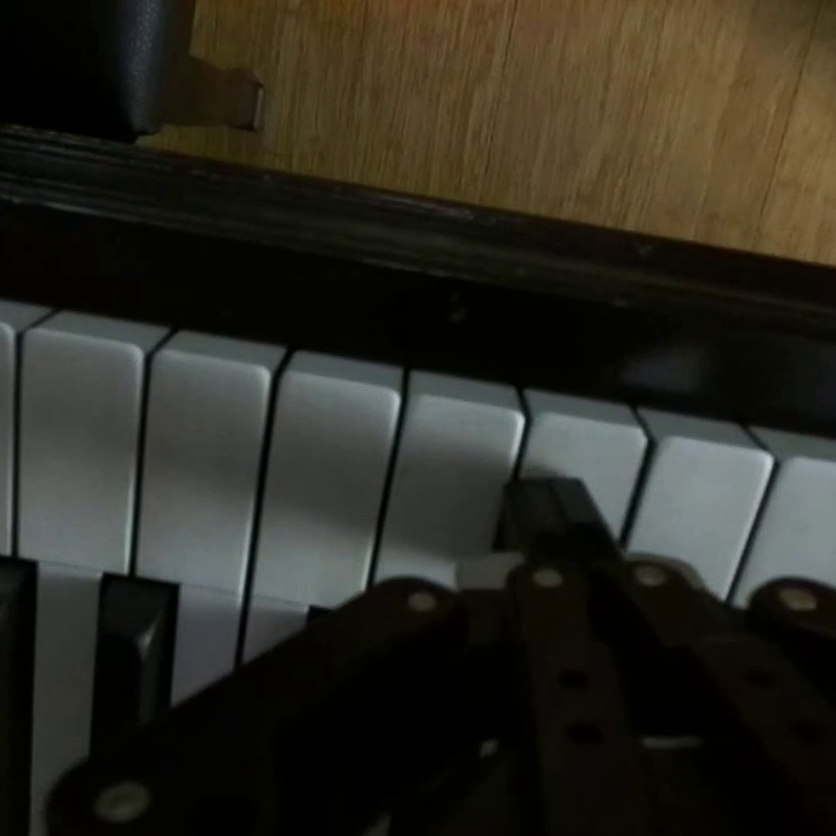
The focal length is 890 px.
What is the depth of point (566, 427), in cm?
16.4
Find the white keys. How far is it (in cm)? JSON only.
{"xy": [202, 468], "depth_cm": 16.8}
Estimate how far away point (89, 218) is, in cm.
17.1
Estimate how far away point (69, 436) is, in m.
0.166
